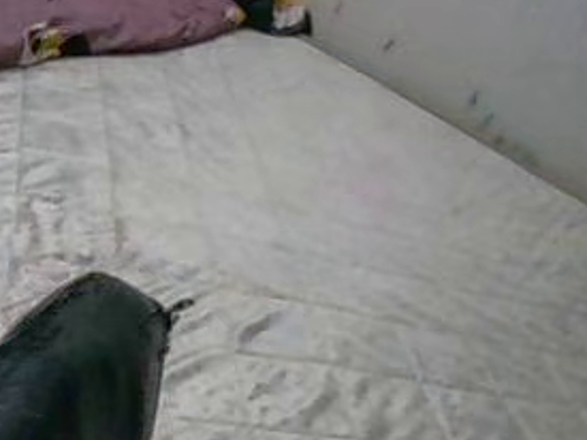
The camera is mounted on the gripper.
Comparing how far the spot at pixel <556, 421> and the spot at pixel <398, 246> are from the camera, the farther is the spot at pixel <398, 246>.
The spot at pixel <86, 77> appears at a camera distance of 1195 mm.
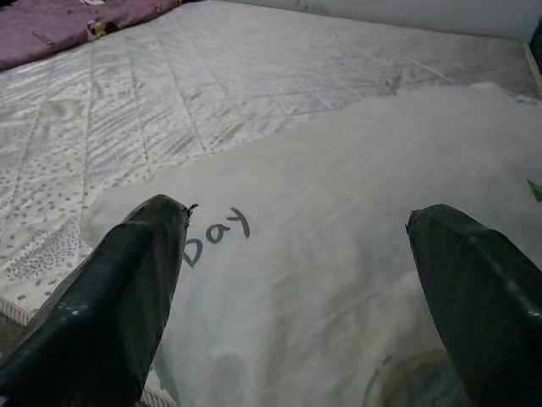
Comparing how far the spot at pixel <311, 301> and the spot at pixel <492, 327> are from the camera, the farther is the spot at pixel <311, 301>.
The spot at pixel <292, 313> appears at a camera distance of 217 mm.
